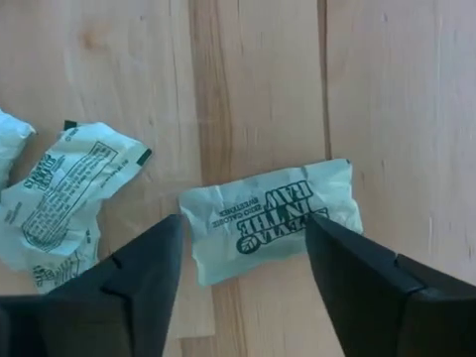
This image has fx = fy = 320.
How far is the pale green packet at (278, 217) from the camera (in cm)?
10.6
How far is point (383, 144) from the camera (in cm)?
11.1
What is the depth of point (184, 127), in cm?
11.0
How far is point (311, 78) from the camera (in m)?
0.109
